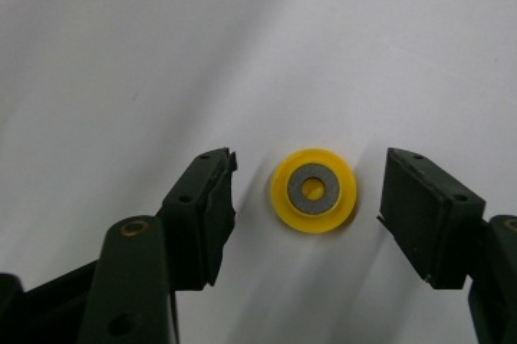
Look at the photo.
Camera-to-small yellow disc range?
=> 111 mm
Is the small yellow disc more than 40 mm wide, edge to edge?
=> No
